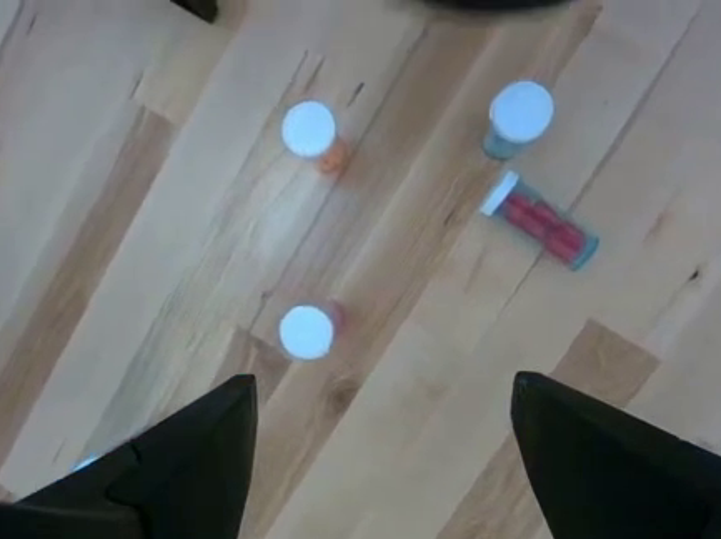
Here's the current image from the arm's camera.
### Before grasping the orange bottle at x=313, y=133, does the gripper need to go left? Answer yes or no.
yes

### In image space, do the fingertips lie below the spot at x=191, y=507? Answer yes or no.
no

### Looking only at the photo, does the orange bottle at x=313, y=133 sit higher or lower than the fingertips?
higher

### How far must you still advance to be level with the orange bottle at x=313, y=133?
17 centimetres

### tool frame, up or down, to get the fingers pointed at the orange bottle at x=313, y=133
up

